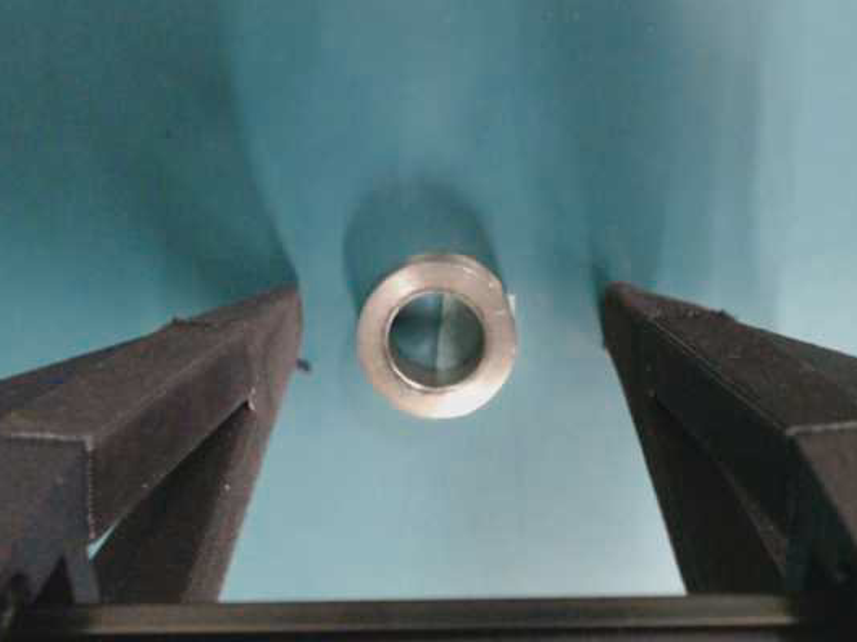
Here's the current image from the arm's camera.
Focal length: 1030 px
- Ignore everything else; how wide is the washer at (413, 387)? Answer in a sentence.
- I'd estimate 21mm.
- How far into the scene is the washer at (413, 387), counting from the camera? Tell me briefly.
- Roughly 136mm from the viewpoint.
